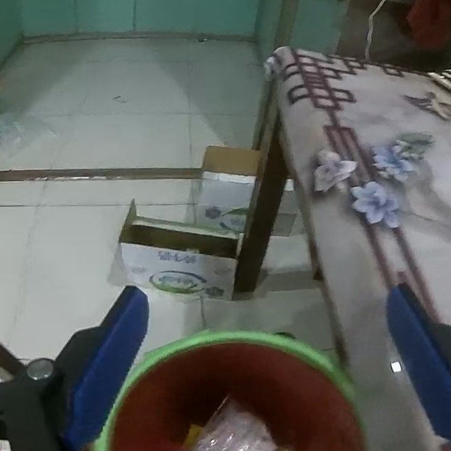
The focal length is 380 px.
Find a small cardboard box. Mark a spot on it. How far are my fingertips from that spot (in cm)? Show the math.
Where the fingertips would meet: pixel (269, 289), depth ≈ 13.1 cm
Small cardboard box: pixel (166, 255), depth ≈ 98.3 cm
Forward = object depth - fingertip depth = 98.3 - 13.1 = 85.2 cm
Right of the fingertips ≈ -27.5 cm
Down from the fingertips ≈ 14.0 cm
Straight-line distance = √(forward² + right² + down²) = √(85.2² + (-27.5)² + 14.0²) = 90.6 cm
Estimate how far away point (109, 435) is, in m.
0.25
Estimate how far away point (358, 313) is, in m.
0.32
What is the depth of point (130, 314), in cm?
10.0
